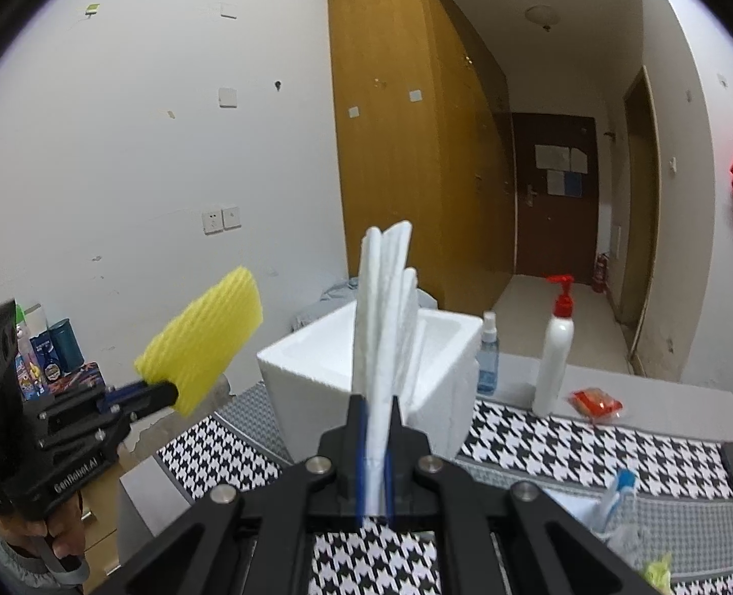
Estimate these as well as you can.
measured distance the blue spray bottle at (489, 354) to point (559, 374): 11.4 centimetres
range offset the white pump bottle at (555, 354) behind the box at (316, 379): 9.9 centimetres
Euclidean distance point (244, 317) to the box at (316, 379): 7.6 centimetres
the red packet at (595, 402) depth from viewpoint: 34.2 centimetres
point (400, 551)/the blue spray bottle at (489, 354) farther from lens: the blue spray bottle at (489, 354)
